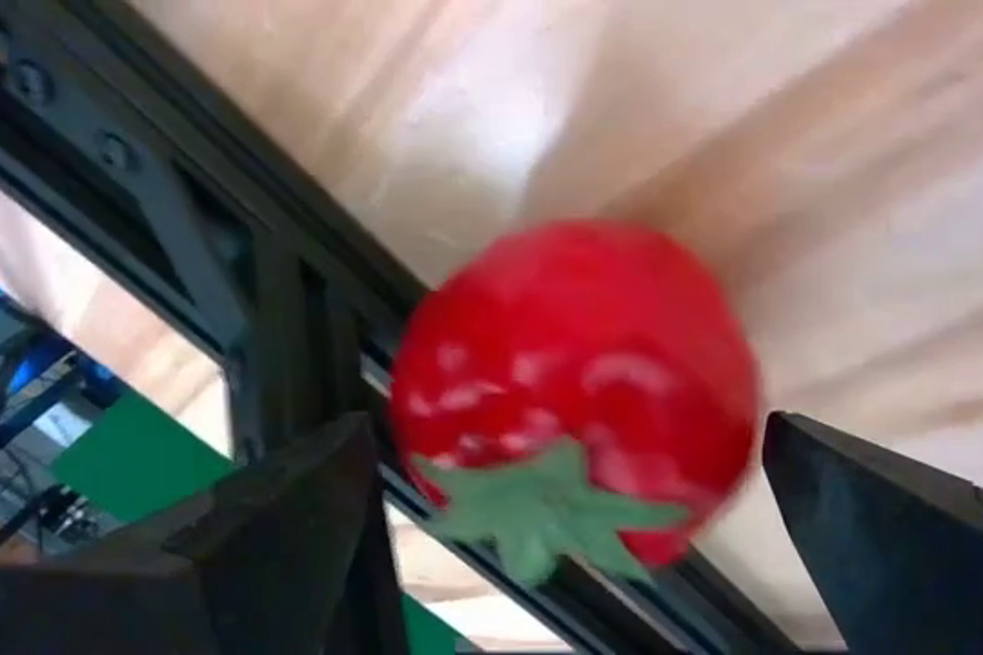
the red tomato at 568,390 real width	0.065 metres
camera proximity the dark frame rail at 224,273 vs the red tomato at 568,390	the red tomato
